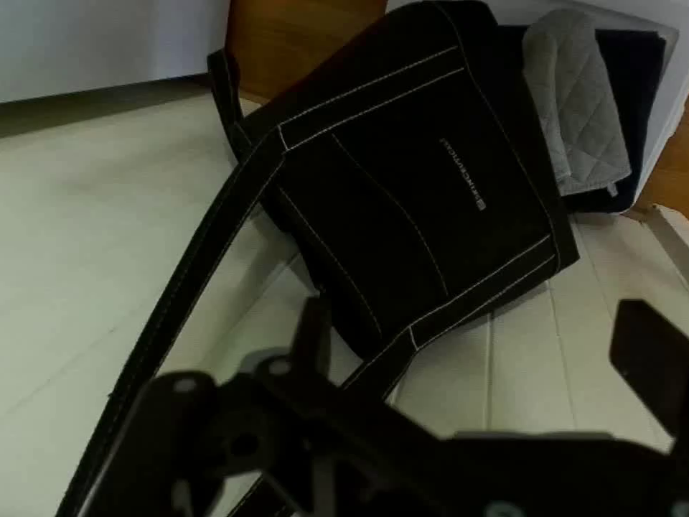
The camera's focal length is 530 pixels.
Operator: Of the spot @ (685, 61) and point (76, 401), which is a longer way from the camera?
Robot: The spot @ (685, 61)
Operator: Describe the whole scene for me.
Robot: A black bag with pale stitching and long straps lies on a light-coloured floor. Behind it, a quilted grey cloth and some dark fabric sit by a pale container, with brown wood visible nearby. Dark, blurry gripper parts cover the bottom of the view.
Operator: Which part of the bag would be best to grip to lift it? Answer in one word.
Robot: Strap
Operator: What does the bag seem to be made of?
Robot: It seems to be made of a sturdy woven fabric, such as canvas.
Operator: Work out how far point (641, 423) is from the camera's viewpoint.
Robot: 49.5 cm
